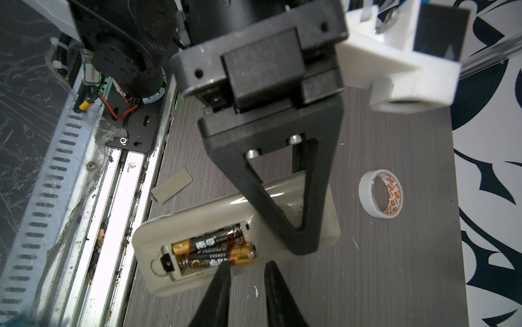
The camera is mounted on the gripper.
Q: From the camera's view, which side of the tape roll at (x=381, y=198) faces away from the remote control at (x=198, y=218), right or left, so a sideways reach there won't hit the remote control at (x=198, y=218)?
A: right
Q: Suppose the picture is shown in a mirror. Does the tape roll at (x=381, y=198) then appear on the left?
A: yes
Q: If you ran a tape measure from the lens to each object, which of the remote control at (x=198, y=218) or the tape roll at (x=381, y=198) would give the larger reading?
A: the tape roll
